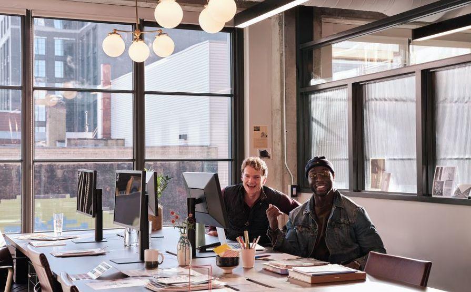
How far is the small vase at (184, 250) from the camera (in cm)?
323.0
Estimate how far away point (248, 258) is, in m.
3.166
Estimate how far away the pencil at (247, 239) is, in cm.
319.6
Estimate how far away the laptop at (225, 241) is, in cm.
366.4
